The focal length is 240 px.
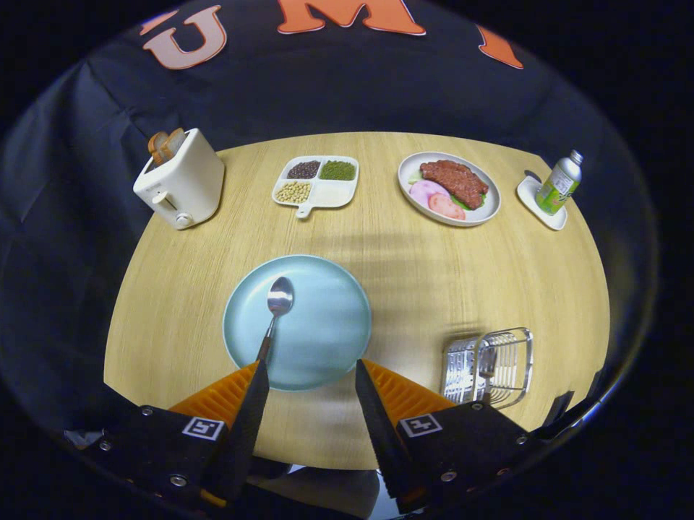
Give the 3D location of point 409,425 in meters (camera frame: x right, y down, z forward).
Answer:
(0.026, 0.067, 0.064)

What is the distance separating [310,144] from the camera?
0.56m

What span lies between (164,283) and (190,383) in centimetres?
23.3

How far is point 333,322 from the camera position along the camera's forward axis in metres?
0.31

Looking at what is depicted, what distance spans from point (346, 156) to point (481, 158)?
0.35m

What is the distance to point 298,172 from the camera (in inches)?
18.63

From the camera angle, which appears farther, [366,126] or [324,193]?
[366,126]

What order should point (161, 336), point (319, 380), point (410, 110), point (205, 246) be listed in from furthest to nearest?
point (410, 110) → point (205, 246) → point (161, 336) → point (319, 380)

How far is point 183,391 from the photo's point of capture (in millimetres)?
258

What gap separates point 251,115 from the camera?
54.1 centimetres

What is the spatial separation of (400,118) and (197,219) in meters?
0.59

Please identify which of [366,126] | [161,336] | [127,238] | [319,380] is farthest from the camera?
[127,238]

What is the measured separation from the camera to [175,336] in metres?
0.31

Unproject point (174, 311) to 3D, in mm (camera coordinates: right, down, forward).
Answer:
(-304, 105, 332)

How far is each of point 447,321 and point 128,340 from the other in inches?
23.14

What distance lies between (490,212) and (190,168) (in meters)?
0.55

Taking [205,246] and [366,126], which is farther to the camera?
[366,126]

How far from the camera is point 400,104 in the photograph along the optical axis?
48.8cm

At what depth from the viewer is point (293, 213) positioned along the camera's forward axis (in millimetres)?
425

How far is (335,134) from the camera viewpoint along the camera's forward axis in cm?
58.0

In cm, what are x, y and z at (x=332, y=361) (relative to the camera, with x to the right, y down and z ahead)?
(-1.5, 15.0, 27.9)

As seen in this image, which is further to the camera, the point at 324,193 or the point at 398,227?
the point at 324,193

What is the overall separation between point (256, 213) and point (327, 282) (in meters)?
0.23
